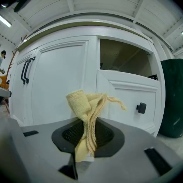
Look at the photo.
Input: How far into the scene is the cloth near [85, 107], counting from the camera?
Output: It's roughly 0.091 m from the lens.
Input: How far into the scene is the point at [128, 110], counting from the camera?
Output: It's roughly 0.140 m from the lens.
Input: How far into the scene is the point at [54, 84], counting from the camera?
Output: It's roughly 0.145 m from the lens.
